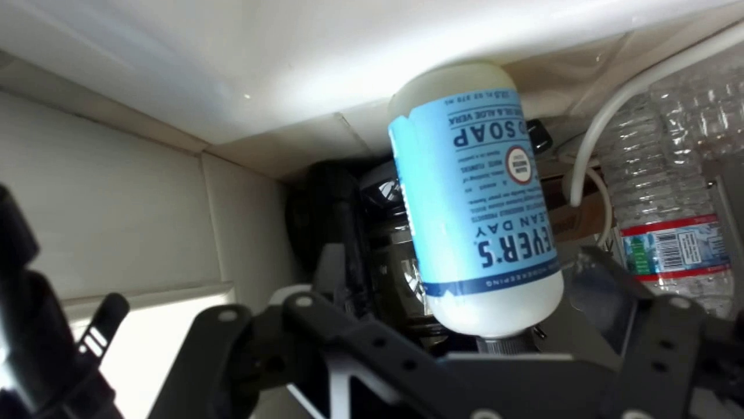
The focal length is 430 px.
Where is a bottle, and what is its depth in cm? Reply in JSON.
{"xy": [473, 192], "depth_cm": 18.5}
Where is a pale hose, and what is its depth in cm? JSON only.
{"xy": [616, 105], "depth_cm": 28.3}
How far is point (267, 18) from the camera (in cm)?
14.4
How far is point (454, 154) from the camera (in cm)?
18.8
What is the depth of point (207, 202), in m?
0.24
